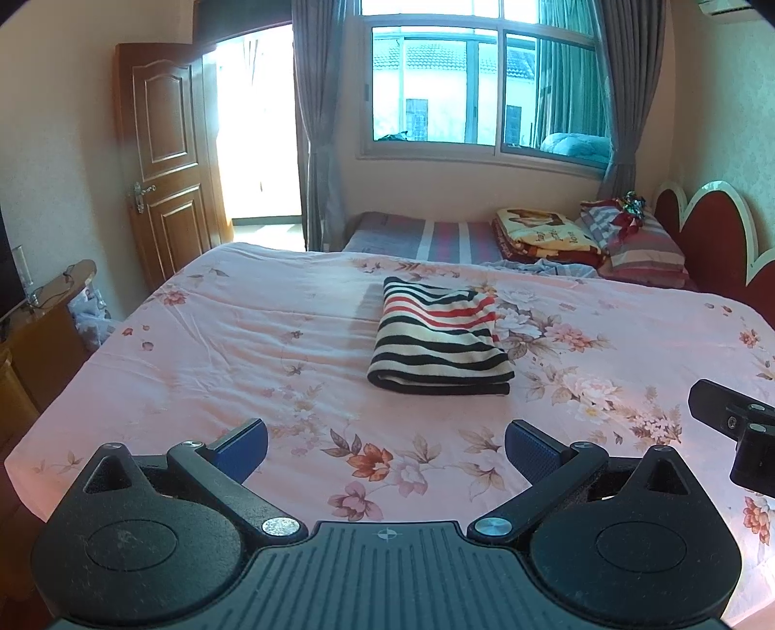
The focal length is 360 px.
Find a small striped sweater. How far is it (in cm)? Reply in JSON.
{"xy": [437, 339], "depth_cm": 57.3}
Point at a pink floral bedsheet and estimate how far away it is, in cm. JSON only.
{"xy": [251, 333], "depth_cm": 65.8}
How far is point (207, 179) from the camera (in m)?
2.229
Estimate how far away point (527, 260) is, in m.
1.584
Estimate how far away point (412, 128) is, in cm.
208.5
